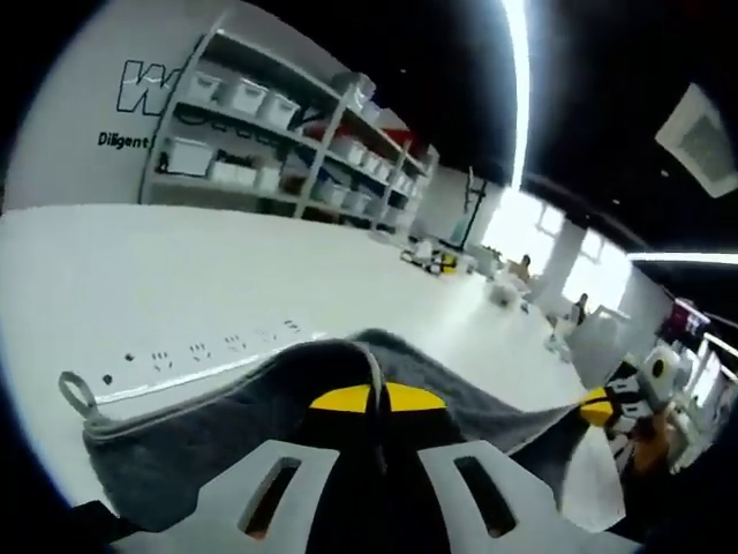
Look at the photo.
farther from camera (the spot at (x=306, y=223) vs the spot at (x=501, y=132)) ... spot at (x=501, y=132)
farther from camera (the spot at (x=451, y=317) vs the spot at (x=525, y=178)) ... spot at (x=525, y=178)
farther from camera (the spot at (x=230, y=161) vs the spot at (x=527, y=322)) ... spot at (x=230, y=161)
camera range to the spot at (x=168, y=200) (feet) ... 5.2
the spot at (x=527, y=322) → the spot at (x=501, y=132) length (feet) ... 11.7
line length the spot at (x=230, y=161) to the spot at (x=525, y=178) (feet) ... 16.9
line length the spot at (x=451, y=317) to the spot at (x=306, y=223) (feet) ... 2.3
